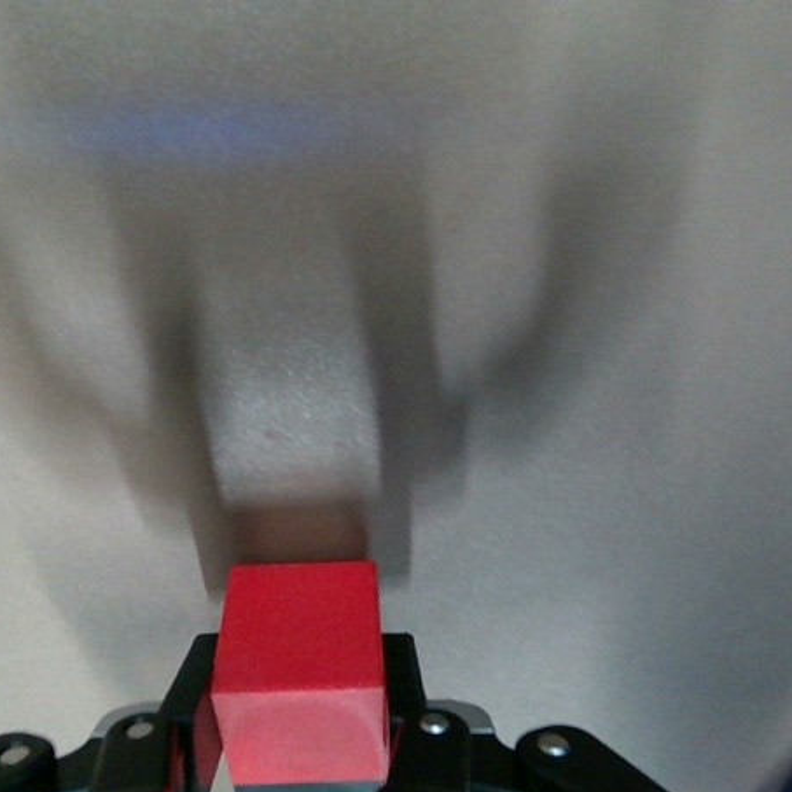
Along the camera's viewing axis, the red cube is 132 mm out.
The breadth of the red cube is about 34 mm.
